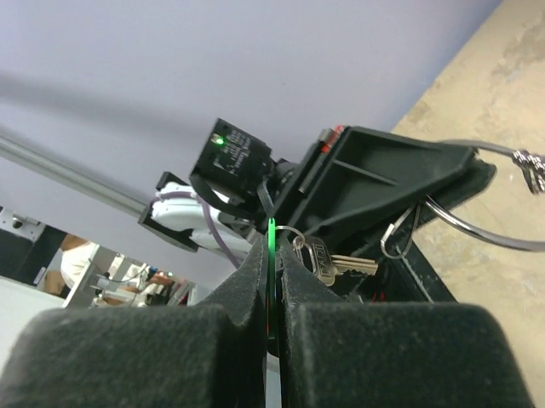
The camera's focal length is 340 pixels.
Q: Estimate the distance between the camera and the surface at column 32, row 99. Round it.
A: ~60 cm.
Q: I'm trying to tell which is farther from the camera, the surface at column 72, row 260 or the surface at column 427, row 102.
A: The surface at column 72, row 260.
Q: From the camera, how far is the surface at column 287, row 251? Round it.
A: ~12 cm.
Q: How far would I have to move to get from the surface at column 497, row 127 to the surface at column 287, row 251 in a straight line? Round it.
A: ~46 cm.
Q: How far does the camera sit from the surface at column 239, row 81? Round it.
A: ~62 cm.
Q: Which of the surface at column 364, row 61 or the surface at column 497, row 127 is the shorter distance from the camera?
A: The surface at column 497, row 127.
